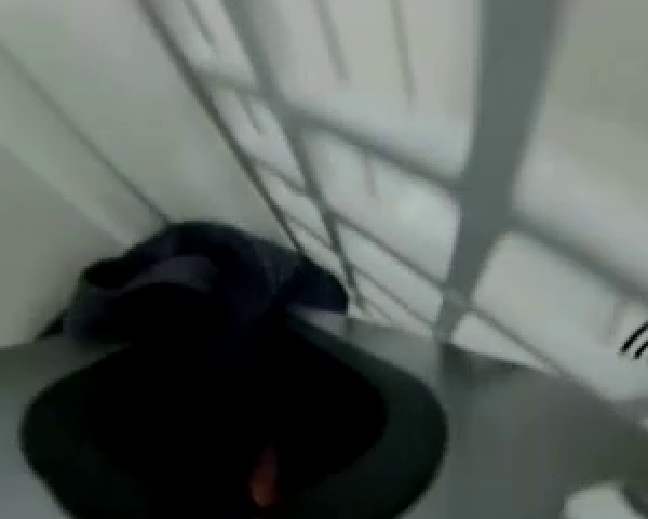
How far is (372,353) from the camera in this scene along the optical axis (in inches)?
3.31

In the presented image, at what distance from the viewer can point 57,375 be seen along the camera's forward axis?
0.056 meters

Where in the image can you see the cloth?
(195, 273)

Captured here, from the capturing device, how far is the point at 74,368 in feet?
0.196

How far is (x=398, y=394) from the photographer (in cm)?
7.2

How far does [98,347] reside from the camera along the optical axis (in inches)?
2.73

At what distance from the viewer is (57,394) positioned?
54 millimetres

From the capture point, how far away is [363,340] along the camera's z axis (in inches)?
3.54
